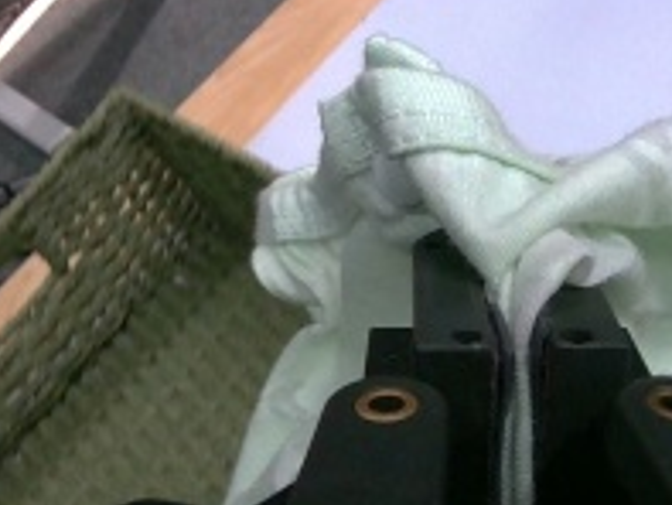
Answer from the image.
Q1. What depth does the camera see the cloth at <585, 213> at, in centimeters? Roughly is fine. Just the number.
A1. 10

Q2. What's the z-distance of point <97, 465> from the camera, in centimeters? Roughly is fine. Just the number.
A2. 41

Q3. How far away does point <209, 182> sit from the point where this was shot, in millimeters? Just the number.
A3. 409

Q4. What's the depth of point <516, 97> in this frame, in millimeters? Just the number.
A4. 470

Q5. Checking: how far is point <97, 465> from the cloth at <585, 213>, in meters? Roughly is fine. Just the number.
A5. 0.37

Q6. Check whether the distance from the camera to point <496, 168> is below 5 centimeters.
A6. No

